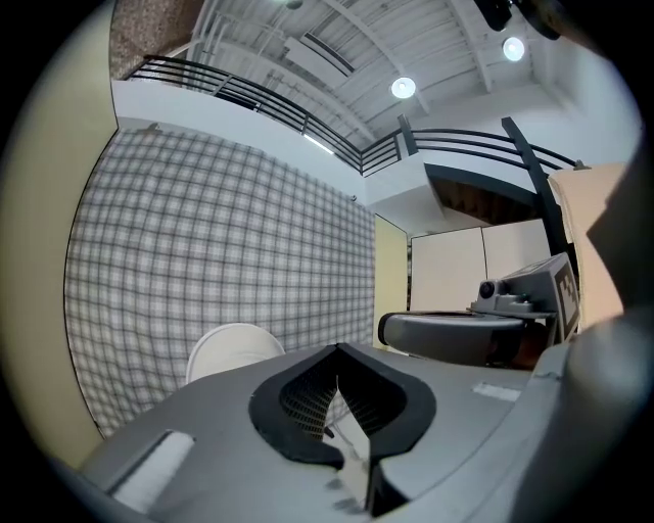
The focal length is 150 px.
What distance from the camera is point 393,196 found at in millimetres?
2052

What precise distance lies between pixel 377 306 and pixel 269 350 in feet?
3.410

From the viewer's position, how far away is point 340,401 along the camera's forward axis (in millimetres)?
908

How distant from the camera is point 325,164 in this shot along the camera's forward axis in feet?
6.188

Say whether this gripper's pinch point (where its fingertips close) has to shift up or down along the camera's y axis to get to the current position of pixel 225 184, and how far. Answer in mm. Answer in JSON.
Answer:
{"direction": "up", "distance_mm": 408}

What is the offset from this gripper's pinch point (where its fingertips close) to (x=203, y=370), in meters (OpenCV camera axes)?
(-0.350, 0.234, 0.184)

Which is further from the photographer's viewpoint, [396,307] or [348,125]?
[348,125]

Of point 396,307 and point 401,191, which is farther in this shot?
point 401,191

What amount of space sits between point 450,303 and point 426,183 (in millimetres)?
1527

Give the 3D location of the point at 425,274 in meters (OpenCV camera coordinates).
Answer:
(1.143, 0.127, 1.690)

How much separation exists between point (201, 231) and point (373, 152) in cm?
297.7

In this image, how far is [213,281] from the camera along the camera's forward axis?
1.705ft

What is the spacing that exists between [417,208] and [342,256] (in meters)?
2.018

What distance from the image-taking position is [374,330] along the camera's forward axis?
1231 millimetres

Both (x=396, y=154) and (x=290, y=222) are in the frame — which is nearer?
(x=290, y=222)

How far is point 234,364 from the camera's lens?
1.139 feet

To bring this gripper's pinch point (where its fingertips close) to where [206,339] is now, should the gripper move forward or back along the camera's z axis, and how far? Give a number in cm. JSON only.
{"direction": "forward", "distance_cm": 23.8}

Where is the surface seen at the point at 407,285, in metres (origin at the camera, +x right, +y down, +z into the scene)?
(0.924, 0.264, 1.747)

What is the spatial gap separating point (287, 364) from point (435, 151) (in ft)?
8.968

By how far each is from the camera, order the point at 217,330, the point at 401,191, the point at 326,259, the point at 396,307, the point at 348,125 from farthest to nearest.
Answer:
the point at 348,125 → the point at 401,191 → the point at 396,307 → the point at 326,259 → the point at 217,330

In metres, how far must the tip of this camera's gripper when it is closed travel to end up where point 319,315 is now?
0.779

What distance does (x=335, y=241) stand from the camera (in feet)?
3.214

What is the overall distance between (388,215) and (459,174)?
1279 millimetres

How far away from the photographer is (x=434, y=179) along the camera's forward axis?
1717mm

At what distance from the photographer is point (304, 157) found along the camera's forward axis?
1.665 metres

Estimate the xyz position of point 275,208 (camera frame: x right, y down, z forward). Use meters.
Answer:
(-0.273, -0.272, 0.713)

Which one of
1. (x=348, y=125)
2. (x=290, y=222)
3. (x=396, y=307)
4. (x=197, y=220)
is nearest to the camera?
(x=197, y=220)
